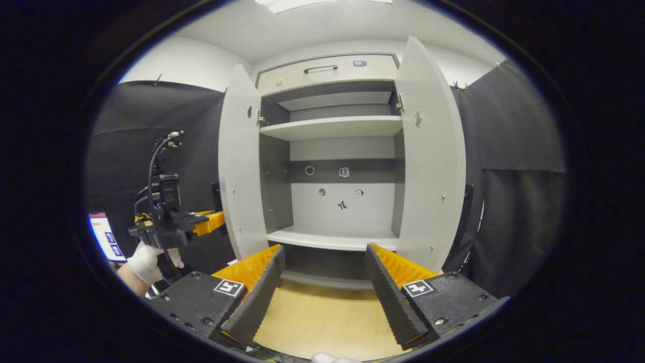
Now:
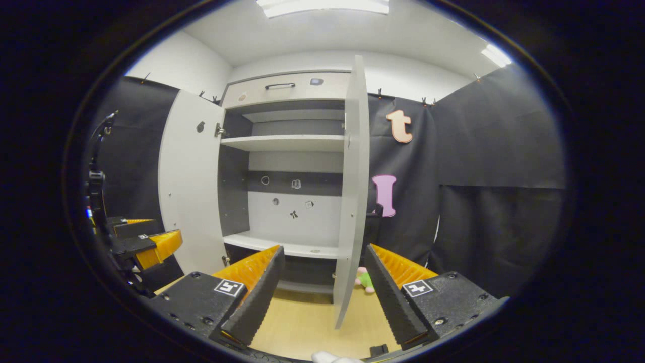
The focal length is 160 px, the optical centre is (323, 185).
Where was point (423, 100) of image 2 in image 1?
[455, 84]
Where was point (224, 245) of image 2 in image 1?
[268, 242]
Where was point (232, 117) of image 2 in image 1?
[268, 105]
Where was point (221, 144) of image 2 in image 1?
[261, 133]
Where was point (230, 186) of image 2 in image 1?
[272, 178]
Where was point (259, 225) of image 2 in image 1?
[304, 218]
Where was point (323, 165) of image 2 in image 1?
[372, 150]
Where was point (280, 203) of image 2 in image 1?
[327, 194]
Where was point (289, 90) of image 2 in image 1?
[331, 72]
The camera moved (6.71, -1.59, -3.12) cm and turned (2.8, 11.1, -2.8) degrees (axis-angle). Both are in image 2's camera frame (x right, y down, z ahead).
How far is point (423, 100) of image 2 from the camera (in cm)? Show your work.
In image 1: (455, 84)
Lens distortion: too large to triangulate
Estimated depth ≈ 56.5 cm
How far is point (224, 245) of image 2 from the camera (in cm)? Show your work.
In image 1: (268, 242)
Lens distortion: too large to triangulate
Estimated depth ≈ 42.8 cm
